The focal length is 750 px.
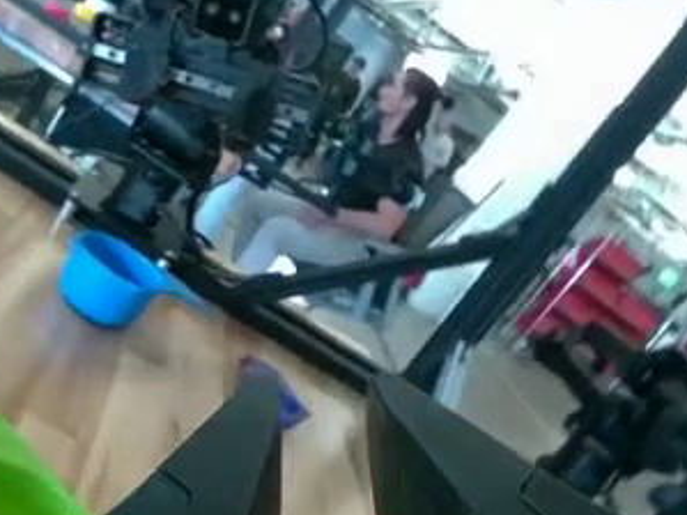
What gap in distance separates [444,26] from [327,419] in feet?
13.773

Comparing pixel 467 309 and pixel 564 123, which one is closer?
pixel 467 309

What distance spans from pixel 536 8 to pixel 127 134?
427.4 cm

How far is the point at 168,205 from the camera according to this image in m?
0.755

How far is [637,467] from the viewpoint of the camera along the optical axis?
845 mm

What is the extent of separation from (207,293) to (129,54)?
11.20 inches

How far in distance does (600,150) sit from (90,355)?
534 millimetres

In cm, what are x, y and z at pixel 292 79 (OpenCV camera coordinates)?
(-4.1, -13.9, 58.8)

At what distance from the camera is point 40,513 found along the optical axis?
0.312 metres

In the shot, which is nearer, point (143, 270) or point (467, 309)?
point (143, 270)

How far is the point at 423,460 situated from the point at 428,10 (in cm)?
481.8

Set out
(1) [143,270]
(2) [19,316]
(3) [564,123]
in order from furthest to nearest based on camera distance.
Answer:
(3) [564,123]
(1) [143,270]
(2) [19,316]

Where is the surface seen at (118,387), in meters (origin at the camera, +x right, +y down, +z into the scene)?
(-0.155, 0.089, 0.495)

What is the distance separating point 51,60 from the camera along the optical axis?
1706 mm

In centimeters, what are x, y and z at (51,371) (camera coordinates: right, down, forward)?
(-18.7, 7.3, 45.7)

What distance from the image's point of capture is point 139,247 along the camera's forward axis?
28.57 inches

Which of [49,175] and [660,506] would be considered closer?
[49,175]

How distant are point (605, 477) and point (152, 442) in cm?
62.2

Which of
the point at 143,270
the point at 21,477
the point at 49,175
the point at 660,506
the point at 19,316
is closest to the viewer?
the point at 21,477

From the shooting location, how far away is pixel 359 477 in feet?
2.073

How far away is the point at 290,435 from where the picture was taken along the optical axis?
61.1 cm

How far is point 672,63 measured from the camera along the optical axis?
2.445 feet

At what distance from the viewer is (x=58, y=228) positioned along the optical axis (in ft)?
2.198
